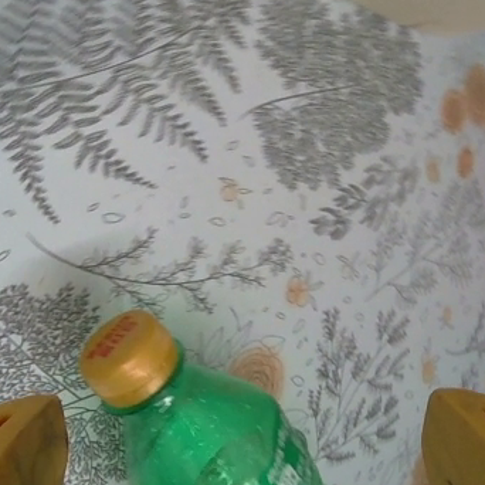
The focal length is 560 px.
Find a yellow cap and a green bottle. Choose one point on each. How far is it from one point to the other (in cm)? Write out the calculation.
Yellow cap: pixel (128, 360), depth ~ 17.2 cm
Green bottle: pixel (226, 480), depth ~ 18.3 cm
Offset in the image plane ~ 5.2 cm
Depth offset = 18.3 - 17.2 = 1.1 cm
Total distance = sqrt(offset in the image plane**2 + depth offset**2) = sqrt(5.2**2 + 1.1**2) = 5.3 cm
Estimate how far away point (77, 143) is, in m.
0.20
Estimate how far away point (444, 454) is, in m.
0.09
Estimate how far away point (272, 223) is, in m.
0.27
